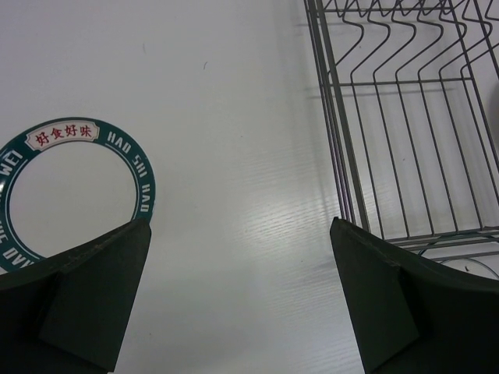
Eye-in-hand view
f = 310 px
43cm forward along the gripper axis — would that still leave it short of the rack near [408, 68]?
no
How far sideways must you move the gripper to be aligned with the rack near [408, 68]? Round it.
22cm right
